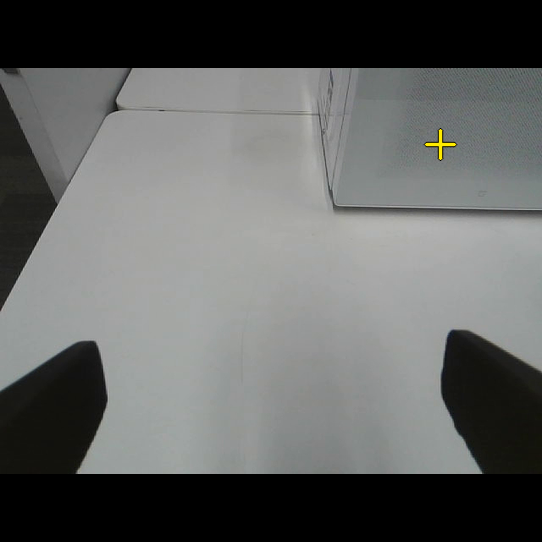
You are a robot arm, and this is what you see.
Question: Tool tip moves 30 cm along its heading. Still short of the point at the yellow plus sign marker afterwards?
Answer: Yes.

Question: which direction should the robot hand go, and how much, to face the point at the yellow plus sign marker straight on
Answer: Right: 19.4 cm, up: 1.9 cm.

